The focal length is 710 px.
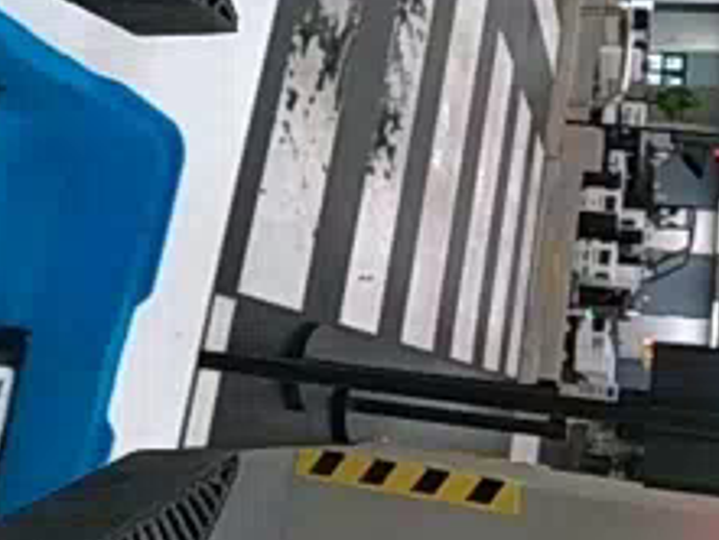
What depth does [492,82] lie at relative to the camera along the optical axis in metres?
4.603

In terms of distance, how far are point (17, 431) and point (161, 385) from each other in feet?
0.537

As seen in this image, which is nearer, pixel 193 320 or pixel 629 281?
pixel 193 320

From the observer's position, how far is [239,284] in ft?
7.071

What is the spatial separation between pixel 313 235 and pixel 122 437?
6.382ft

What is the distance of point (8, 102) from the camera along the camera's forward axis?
46.5 cm

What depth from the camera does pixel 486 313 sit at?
5072 mm

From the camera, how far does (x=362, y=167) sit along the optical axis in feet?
9.325

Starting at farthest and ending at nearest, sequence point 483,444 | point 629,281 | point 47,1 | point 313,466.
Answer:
1. point 629,281
2. point 483,444
3. point 313,466
4. point 47,1

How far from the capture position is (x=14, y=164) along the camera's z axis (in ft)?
1.610

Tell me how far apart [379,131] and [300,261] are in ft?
2.555

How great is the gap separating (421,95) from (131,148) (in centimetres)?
301.2

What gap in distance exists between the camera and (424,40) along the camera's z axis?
131.42 inches

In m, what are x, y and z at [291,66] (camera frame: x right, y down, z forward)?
(-0.206, -0.641, 2.278)

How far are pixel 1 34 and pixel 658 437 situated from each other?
59.39 inches

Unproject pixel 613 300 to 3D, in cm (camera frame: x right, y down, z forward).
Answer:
(362.2, 45.6, 969.6)

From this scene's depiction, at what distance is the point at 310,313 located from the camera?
2.572 meters

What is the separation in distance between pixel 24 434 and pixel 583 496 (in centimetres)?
202.6

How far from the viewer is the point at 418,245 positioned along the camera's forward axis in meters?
3.546

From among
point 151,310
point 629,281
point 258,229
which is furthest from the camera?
point 629,281

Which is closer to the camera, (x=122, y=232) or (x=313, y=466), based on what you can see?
(x=122, y=232)

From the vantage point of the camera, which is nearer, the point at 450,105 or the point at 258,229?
the point at 258,229

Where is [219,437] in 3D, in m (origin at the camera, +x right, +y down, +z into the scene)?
(-0.383, 0.476, 2.152)
